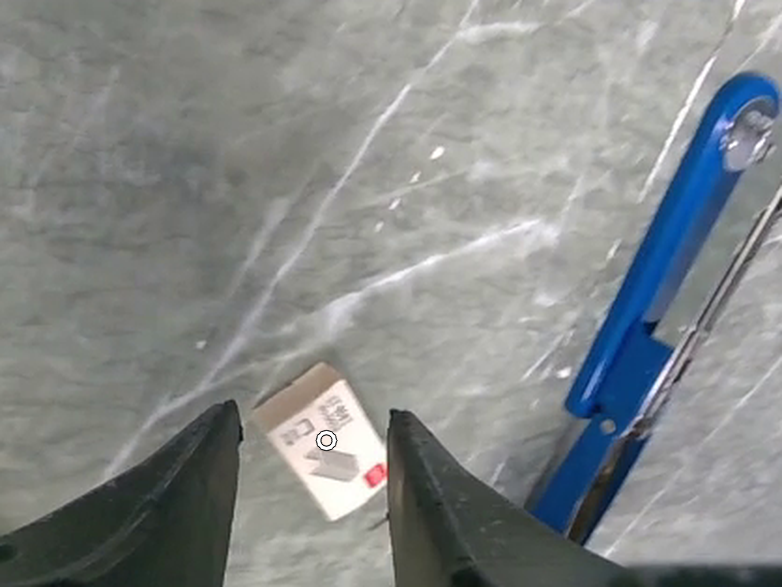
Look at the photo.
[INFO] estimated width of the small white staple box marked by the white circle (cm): 3.1
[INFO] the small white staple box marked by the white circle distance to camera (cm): 24.6
